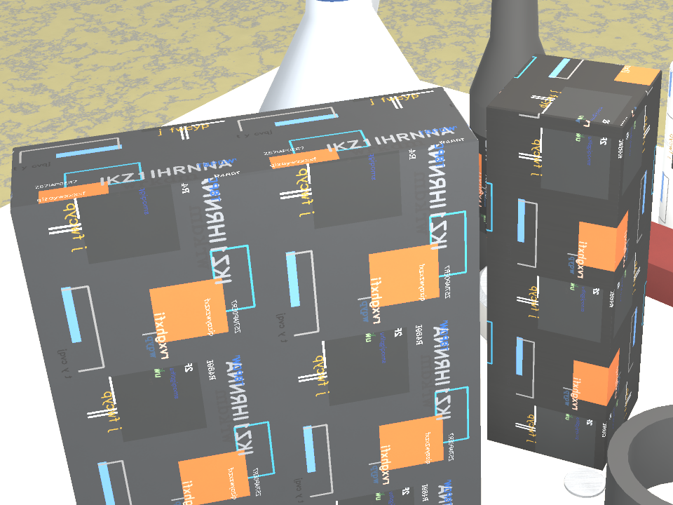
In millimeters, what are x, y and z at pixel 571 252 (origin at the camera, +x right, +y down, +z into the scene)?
(124, 0, 678)

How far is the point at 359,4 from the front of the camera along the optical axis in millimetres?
596

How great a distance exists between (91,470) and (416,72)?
234.4 centimetres

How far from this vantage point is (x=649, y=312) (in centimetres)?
87.6

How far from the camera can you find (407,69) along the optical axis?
0.620m

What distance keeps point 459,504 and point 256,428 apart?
116mm

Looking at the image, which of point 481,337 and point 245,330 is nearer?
point 245,330

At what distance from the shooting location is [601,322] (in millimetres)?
691

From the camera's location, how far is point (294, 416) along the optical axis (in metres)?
0.577

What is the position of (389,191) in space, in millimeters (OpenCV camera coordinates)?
(22, -25, 528)

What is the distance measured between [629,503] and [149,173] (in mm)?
311

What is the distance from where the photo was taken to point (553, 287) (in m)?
0.695

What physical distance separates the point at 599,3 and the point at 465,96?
2058 millimetres

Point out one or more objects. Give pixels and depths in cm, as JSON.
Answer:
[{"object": "box", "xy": [568, 252], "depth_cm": 67.9}]

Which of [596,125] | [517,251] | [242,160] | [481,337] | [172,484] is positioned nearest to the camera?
[242,160]

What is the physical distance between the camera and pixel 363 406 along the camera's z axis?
58.2cm

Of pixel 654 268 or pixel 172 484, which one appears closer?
pixel 172 484

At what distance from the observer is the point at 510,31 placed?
829mm
